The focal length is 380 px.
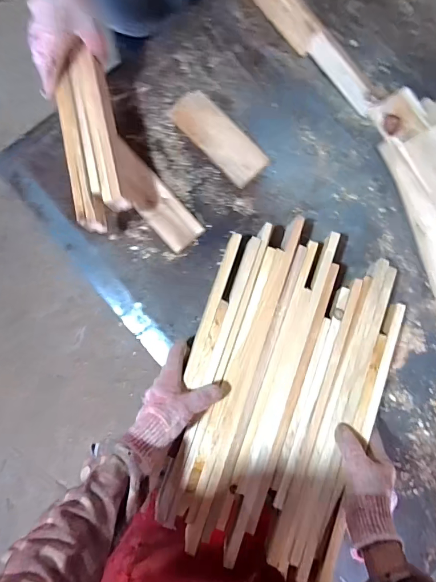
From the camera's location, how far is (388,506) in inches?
18.20

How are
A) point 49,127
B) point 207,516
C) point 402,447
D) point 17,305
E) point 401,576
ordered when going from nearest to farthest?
point 401,576, point 207,516, point 402,447, point 49,127, point 17,305

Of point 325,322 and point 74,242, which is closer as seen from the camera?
point 325,322

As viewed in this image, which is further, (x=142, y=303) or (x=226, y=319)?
(x=142, y=303)

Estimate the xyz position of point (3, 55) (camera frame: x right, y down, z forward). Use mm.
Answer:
(-716, -782, 1259)

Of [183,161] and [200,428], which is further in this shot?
[183,161]

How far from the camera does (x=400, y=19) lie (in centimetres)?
73.4

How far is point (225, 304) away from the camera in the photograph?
57.2 cm

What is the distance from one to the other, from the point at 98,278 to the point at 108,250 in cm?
5.1

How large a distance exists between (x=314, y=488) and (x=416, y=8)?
34.30 inches

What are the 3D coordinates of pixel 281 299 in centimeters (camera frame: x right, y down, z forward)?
(9.5, 1.3, 57.0)

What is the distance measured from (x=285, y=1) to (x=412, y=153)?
347 millimetres

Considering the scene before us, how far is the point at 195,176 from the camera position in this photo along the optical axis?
0.664 meters

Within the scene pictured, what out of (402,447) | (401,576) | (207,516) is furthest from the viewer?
(402,447)

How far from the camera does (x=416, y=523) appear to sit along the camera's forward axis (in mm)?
578

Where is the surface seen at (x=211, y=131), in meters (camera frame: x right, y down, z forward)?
(-0.011, -0.278, 0.661)

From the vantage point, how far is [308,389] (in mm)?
550

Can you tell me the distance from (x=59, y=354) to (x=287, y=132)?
100.4 centimetres

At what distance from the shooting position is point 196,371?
0.546 meters

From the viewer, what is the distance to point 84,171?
0.547 metres

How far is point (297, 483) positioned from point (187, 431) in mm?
170

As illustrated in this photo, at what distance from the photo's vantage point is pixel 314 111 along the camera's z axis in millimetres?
677

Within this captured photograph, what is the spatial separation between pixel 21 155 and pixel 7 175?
0.156ft
